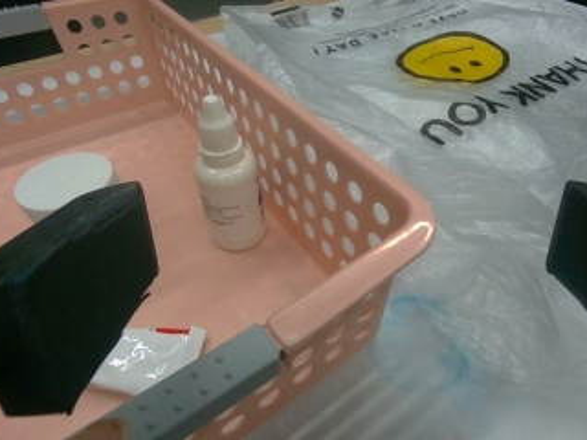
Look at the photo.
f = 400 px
Is it more than 0.53 metres from the camera to the point at (446, 70)?

no

Which has the larger distance to the camera, the point at (523, 59) or the white dropper bottle near (228, 184)?

the point at (523, 59)

The flat white sachet near (151, 354) is less than 0.4 metres from camera, true?

yes

Tell which is farther away: the point at (452, 407) or the point at (55, 123).

the point at (55, 123)

distance the white dropper bottle near (228, 184) and the flat white sachet near (151, 354)
Report lengths in m.

0.08 metres

the camera and the point at (476, 129) less than 0.13 metres apart?

no

If I'm looking through this camera, how far away is the point at (123, 105) (m)?

0.32 metres

